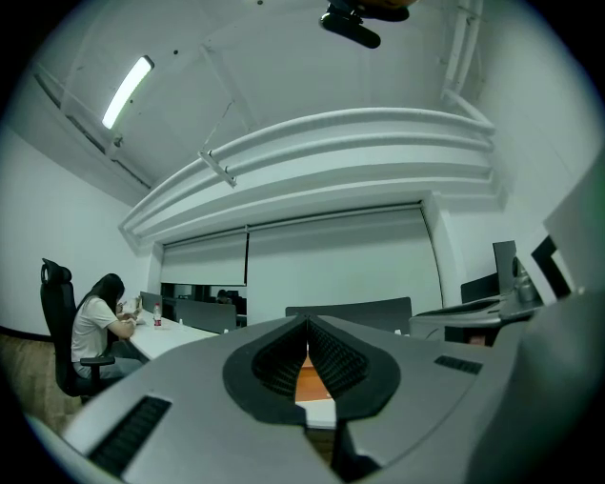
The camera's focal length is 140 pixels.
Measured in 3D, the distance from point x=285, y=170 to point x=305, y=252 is 0.79 metres.
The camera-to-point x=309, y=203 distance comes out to 1.21 metres.
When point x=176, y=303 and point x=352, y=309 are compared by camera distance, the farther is point x=176, y=303.
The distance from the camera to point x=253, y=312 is 1.26 metres.
